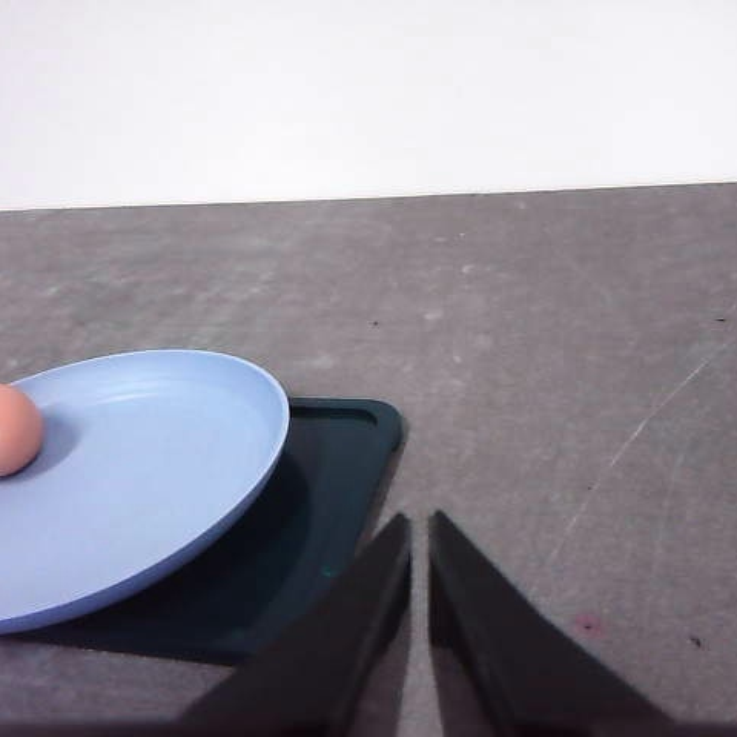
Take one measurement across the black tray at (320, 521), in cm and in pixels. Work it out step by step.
Actual size ≈ 16.5 cm
Edges: (124, 652), (402, 416)
Apparent size = √((402 - 124)² + (652 - 416)²) = 365 px
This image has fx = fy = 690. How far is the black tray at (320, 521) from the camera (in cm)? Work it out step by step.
Depth = focal length · actual size / apparent size = 690 · 16.5 / 365 = 31.2 cm
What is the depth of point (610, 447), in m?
0.342
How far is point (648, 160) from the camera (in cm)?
66.5
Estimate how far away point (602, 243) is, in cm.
56.6
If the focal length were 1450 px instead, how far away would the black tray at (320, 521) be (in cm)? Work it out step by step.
Depth = focal length · actual size / apparent size = 1450 · 16.5 / 365 = 65.5 cm
